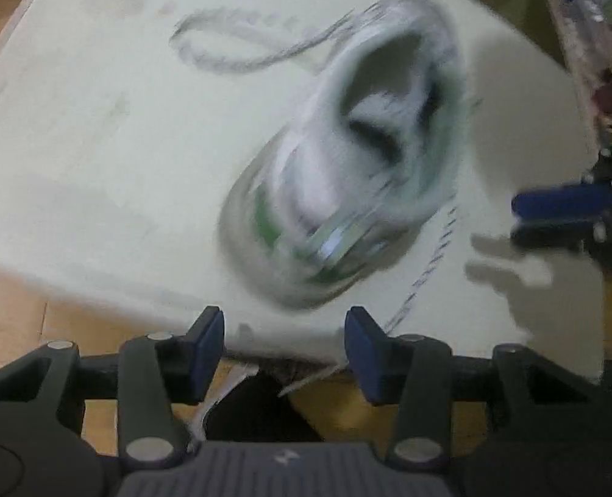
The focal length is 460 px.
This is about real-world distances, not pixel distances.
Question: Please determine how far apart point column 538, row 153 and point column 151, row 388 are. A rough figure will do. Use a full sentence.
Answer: The segment joining point column 538, row 153 and point column 151, row 388 has a length of 45 cm.

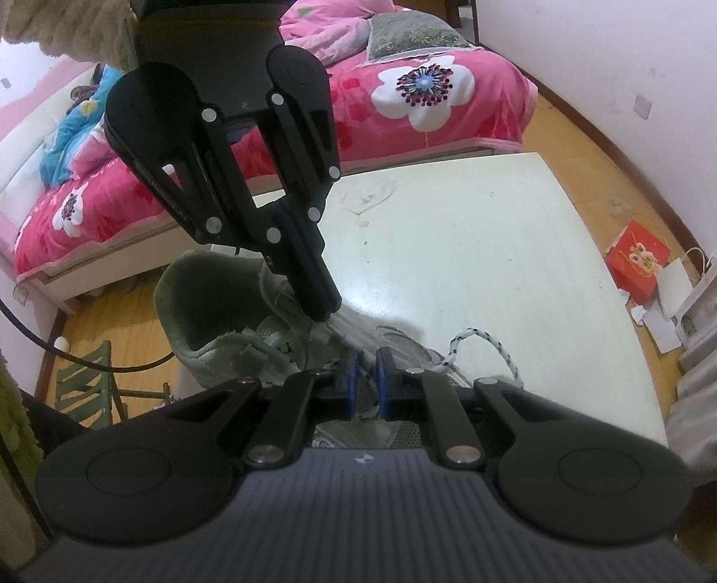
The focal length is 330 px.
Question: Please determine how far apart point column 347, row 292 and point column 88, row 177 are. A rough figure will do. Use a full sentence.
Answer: The segment joining point column 347, row 292 and point column 88, row 177 has a length of 120 cm.

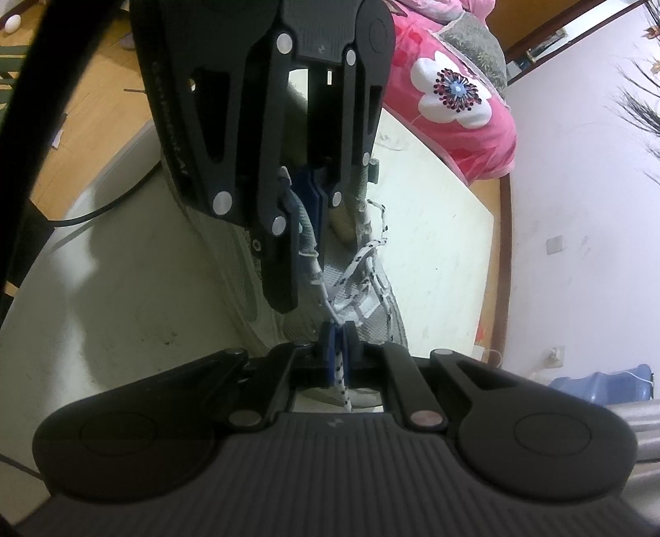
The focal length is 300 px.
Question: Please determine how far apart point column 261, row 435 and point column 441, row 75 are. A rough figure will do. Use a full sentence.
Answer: The segment joining point column 261, row 435 and point column 441, row 75 has a length of 88 cm.

